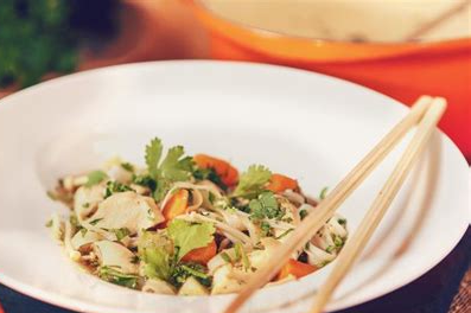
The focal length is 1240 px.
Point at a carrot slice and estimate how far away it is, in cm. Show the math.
Location: (218, 168)
Edge pixels: (193, 155), (237, 180)
Apparent size = √((237 - 193)² + (180 - 155)²) = 51 px
Actual size ≈ 3.0 cm
Depth = focal length · actual size / apparent size = 1240 · 3.0 / 51 = 72.9 cm
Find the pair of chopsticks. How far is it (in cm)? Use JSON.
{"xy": [330, 205], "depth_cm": 60.4}
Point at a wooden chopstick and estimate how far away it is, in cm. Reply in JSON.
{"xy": [368, 222], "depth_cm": 59.5}
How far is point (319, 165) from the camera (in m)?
0.735
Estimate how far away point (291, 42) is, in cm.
77.1
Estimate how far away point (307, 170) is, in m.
0.735
